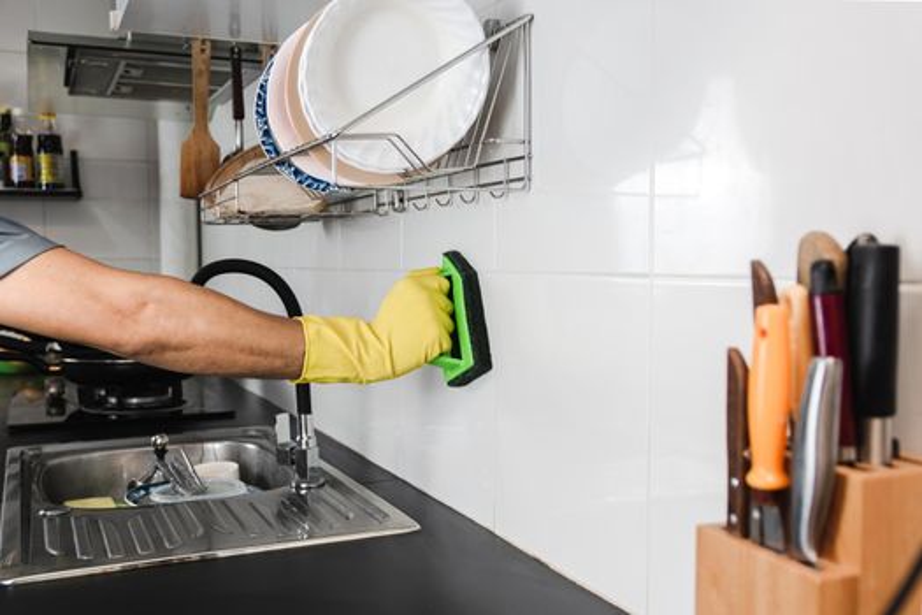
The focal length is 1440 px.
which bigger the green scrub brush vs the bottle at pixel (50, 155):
The bottle.
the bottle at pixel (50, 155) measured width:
0.2 ft.
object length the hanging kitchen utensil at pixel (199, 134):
0.9 ft.
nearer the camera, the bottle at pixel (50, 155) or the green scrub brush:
The green scrub brush.
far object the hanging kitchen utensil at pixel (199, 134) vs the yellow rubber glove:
The hanging kitchen utensil.
